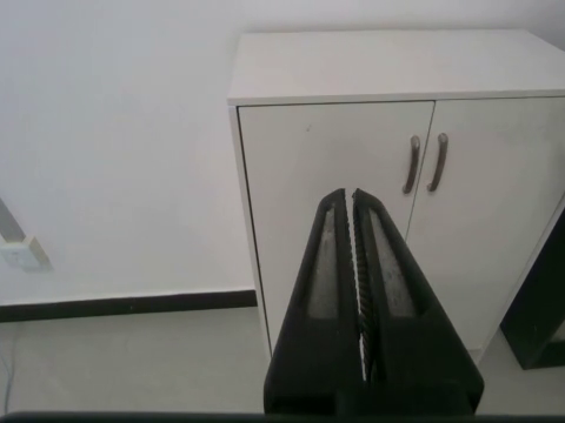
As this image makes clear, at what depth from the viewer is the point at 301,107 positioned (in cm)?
41.7

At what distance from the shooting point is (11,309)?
1.020 meters

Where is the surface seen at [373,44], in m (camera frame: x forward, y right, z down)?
(0.550, 0.132, -0.242)

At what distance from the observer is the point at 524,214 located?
0.534m

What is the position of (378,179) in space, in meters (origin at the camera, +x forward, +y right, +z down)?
(0.485, 0.123, -0.041)

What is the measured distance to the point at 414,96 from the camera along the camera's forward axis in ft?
1.353

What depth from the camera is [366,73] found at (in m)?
0.451

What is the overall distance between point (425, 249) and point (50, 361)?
91.8 cm

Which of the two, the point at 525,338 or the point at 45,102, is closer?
the point at 45,102

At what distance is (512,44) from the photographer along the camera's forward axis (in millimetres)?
548

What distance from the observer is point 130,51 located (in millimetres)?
633

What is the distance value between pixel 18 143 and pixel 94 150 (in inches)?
4.99

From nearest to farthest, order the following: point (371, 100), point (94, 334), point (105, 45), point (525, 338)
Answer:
point (371, 100)
point (105, 45)
point (525, 338)
point (94, 334)

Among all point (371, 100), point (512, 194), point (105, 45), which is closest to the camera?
point (371, 100)

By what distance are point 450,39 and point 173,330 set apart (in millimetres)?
886

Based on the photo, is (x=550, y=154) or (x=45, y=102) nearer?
(x=550, y=154)

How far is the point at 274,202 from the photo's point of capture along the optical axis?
1.633ft

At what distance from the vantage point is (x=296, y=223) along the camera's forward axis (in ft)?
1.716

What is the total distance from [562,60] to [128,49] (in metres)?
0.634

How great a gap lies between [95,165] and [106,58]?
210 millimetres

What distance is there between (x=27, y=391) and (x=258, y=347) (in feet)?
1.716

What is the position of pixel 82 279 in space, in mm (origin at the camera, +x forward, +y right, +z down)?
(963, -471, 162)

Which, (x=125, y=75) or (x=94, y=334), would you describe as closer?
(x=125, y=75)
